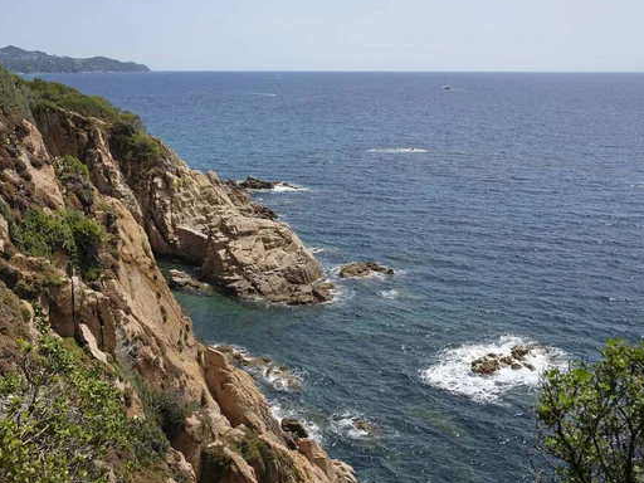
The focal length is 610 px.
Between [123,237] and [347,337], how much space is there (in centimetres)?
2421

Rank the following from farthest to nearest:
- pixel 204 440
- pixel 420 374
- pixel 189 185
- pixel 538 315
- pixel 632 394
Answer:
pixel 189 185 > pixel 538 315 > pixel 420 374 > pixel 204 440 > pixel 632 394

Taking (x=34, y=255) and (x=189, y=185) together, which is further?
(x=189, y=185)

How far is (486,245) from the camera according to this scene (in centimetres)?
7711

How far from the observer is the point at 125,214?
1626 inches

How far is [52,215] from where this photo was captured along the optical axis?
33.5 meters

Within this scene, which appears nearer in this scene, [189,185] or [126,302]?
[126,302]

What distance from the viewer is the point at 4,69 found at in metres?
44.3

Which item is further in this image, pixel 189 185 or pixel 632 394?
pixel 189 185

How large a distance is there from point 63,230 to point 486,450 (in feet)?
96.3

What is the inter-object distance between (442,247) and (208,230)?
29093 millimetres

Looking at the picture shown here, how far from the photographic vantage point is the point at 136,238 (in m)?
40.2

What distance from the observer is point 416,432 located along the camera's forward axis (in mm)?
41734

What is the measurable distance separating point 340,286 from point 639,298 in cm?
2980

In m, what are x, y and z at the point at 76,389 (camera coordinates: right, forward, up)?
(-7.18, 17.69, -4.32)

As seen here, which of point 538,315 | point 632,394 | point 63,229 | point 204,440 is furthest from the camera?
point 538,315

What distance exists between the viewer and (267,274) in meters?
64.7

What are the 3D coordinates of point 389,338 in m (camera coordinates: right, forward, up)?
(5.99, 54.69, -8.70)

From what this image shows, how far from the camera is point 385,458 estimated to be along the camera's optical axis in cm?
3895

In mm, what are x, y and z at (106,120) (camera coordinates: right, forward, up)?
(-27406, 77245, 15414)

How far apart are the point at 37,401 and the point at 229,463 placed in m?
13.2

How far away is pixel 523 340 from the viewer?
177 feet

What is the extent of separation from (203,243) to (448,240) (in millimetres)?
31332
